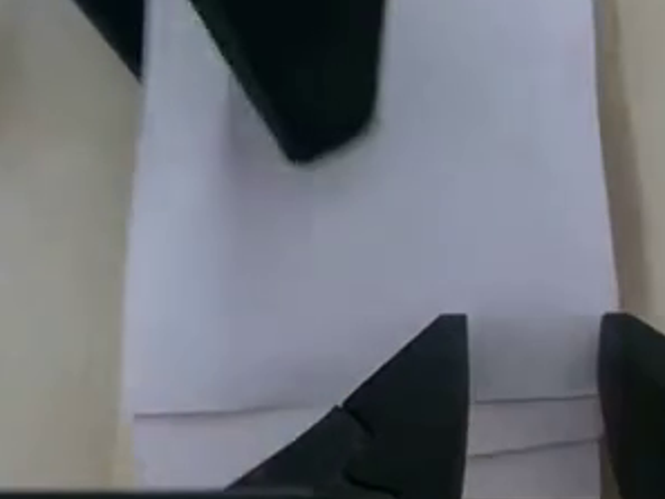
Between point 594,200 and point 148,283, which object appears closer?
point 594,200

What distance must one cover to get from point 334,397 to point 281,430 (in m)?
0.01

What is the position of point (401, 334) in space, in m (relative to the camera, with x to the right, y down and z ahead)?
(0.012, 0.014, 0.118)

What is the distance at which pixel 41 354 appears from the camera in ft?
0.47

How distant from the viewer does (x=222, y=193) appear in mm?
135

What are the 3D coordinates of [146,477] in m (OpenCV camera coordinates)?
(-0.030, 0.038, 0.129)

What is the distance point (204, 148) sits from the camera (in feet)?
0.45

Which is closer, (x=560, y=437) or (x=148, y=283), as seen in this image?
(x=560, y=437)

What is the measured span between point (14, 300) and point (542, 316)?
101mm

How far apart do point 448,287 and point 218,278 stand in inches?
1.60

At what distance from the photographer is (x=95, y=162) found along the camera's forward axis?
15.4cm

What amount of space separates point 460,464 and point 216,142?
0.249 ft

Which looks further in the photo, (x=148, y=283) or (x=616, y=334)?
(x=148, y=283)

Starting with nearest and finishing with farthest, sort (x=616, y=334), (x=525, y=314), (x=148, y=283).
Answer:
(x=616, y=334) < (x=525, y=314) < (x=148, y=283)

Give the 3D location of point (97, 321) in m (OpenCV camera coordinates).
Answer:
(-0.042, 0.013, 0.142)

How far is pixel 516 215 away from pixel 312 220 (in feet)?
0.12

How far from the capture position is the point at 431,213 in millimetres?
121

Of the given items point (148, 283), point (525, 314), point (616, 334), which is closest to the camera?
point (616, 334)

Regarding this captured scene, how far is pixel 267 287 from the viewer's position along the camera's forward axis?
0.13m

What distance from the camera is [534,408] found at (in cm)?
10.8

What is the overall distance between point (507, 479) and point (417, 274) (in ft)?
0.12

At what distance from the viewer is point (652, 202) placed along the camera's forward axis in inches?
4.30

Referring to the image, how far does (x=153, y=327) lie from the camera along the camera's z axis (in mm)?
133
